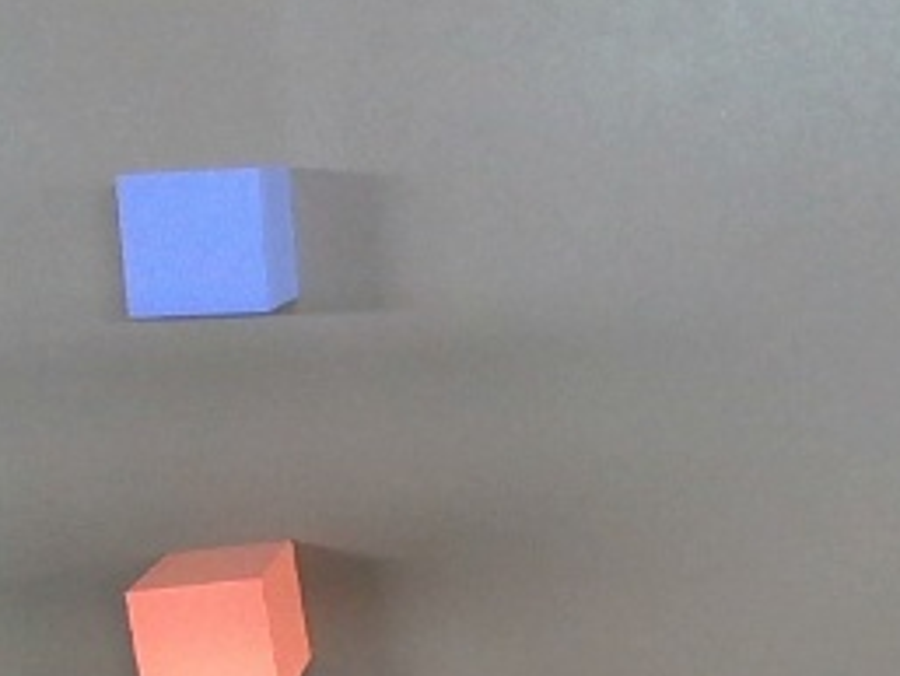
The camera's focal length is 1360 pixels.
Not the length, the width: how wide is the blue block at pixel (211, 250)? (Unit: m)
My estimate is 0.070 m.

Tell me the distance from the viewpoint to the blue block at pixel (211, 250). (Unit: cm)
Looks like 56.1 cm.

